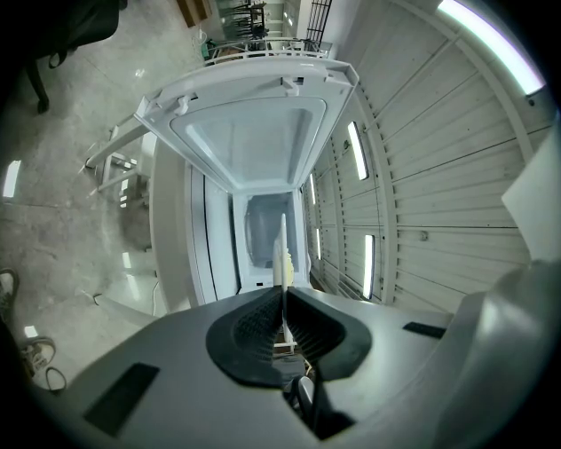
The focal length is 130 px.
1. Could you estimate how far point <397, 274> is from the camera? (in cm) Leave out the unit.
173
2. Could you estimate how far point <379, 295> is from the camera? (in cm) Leave out the unit.
207
3. Could you estimate how far point <239, 106> is from the camera? (in cm) Leave out the unit.
11
4. Could you estimate how far point <361, 271> is from the camera? (in cm) Leave out the unit.
274
5. Could you estimate how far point <215, 282> is from the camera? (in cm) Leave out the unit.
29
